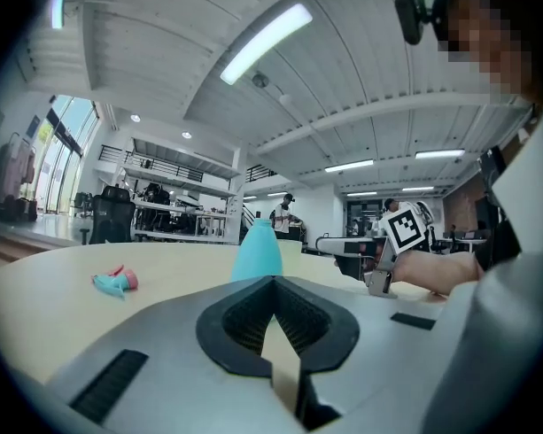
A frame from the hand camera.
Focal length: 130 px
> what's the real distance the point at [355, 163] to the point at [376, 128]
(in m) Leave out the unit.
0.87
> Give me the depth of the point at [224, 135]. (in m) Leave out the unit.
2.57
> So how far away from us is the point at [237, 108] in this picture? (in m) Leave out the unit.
1.95
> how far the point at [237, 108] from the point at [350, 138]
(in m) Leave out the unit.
2.38
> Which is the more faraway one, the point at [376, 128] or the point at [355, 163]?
point at [355, 163]
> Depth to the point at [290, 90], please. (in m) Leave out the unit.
1.54
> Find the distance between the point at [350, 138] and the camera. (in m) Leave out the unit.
2.40
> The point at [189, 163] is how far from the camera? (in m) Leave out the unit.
2.03
